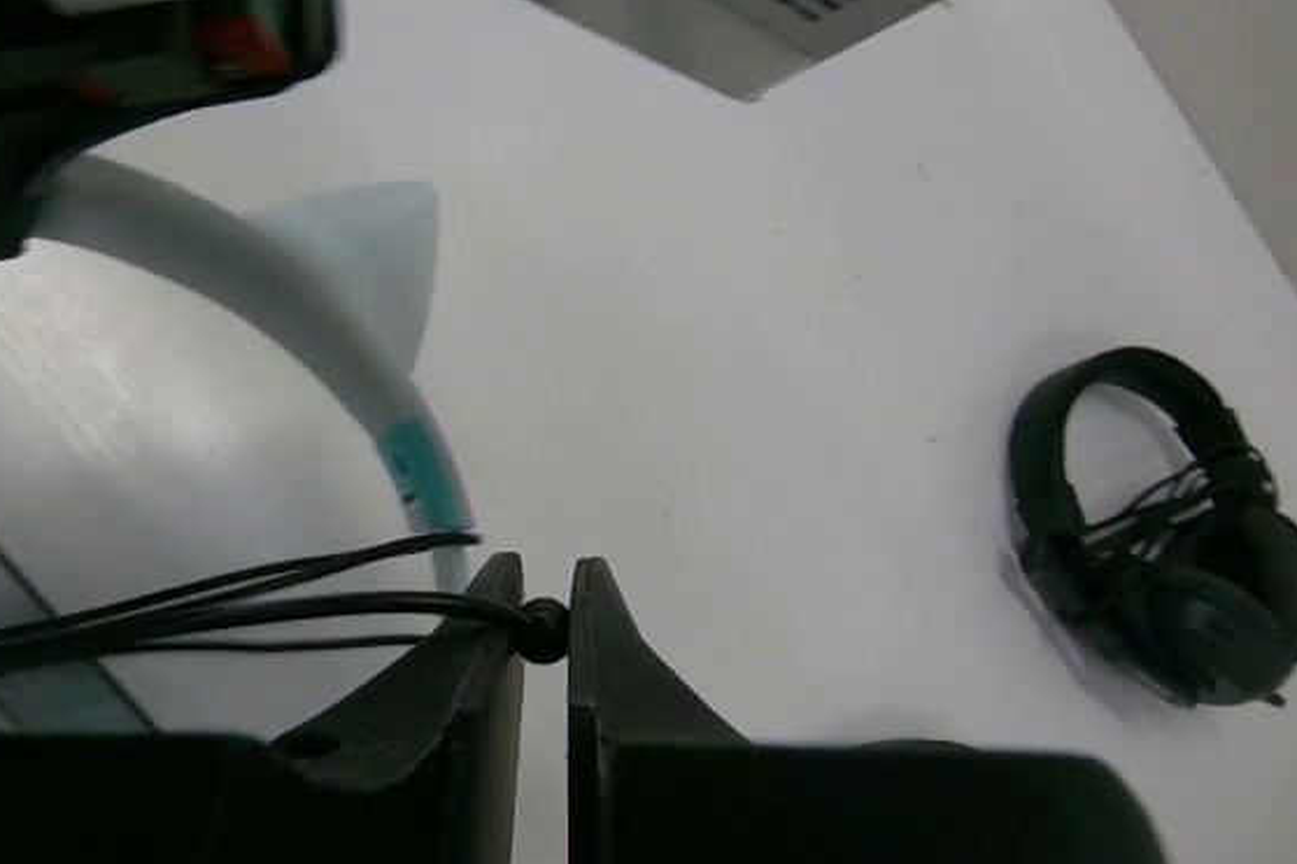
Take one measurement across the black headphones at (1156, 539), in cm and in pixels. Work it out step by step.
True span ~ 18.2 cm
Opposite edges: (1062, 371), (1247, 702)
Apparent span = sqrt((1247 - 1062)**2 + (702 - 371)**2) = 379 px
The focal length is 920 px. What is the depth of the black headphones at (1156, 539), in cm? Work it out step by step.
Distance from the camera = focal length * true span / apparent span = 920 * 18.2 / 379 = 44.2 cm
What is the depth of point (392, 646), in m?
0.330
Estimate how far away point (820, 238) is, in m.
0.453
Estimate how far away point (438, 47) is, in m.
0.384
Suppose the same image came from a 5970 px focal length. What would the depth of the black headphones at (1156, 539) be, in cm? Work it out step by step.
Distance from the camera = focal length * true span / apparent span = 5970 * 18.2 / 379 = 286.7 cm
